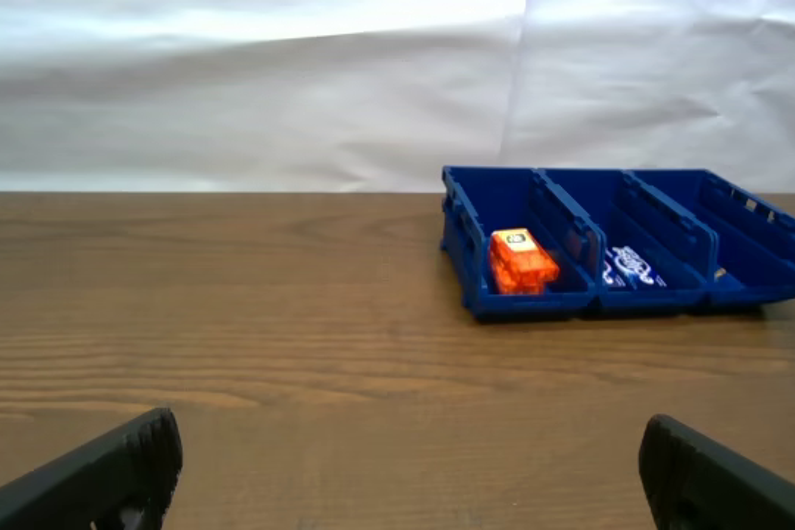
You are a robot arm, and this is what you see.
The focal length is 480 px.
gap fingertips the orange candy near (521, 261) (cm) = 32.3
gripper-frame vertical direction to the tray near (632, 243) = down
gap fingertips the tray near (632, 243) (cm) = 44.6
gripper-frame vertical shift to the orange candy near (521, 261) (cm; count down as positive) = 10.1
